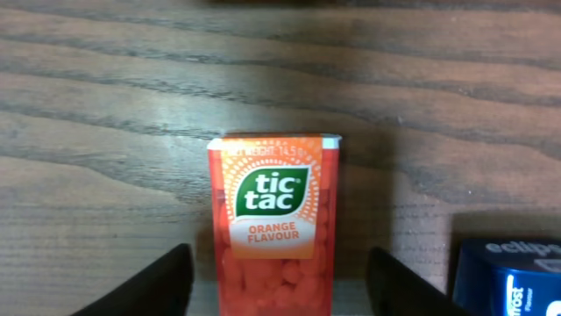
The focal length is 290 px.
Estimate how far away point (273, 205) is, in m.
0.083
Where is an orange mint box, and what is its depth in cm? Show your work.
Position in the image: (273, 170)
Endpoints: (214, 225), (334, 225)
Apparent span = 334 − 214 = 120 px
True span ≈ 3.6 cm
Distance = focal length × true span ÷ apparent span = 290 × 3.6 ÷ 120 = 8.7 cm
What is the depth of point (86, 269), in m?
0.105
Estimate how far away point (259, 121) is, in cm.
9.5
